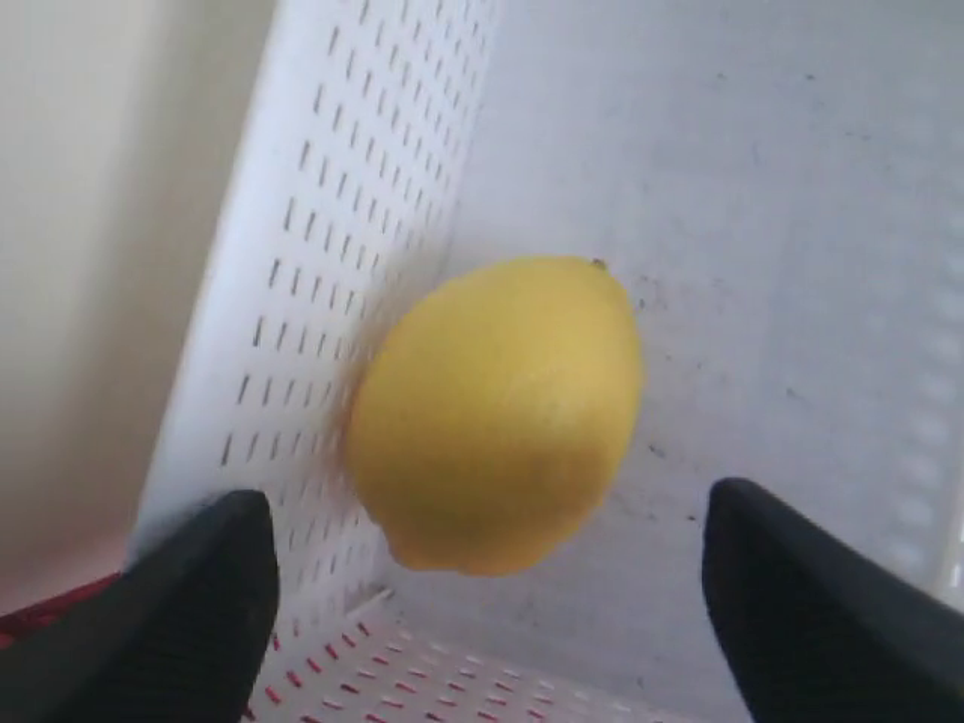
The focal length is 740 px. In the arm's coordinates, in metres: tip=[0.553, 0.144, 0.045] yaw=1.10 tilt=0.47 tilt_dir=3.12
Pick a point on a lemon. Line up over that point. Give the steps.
Lemon: pixel (497, 407)
Where the gripper would land: (502, 525)
Error right in the picture ~ -0.001 m
Error up in the picture ~ 0.021 m
Picture right, in the arm's axes = (cos(yaw), sin(yaw)) = (cos(1.10), sin(1.10)) = (0.454, 0.891)
Picture up, in the arm's axes = (-sin(yaw), cos(yaw)) = (-0.891, 0.454)
Move = error right * picture right + error up * picture up = -0.001 * (0.454, 0.891) + 0.021 * (-0.891, 0.454) = (-0.019, 0.009) m
Target = tip + move = (0.553, 0.144) + (-0.019, 0.009) = (0.534, 0.153) m
Distance to move = sqrt((-0.019)**2 + 0.009**2) = 0.021 m
Lined up to begin with (within 0.02 m)? 0.021 >= 0.02, so no
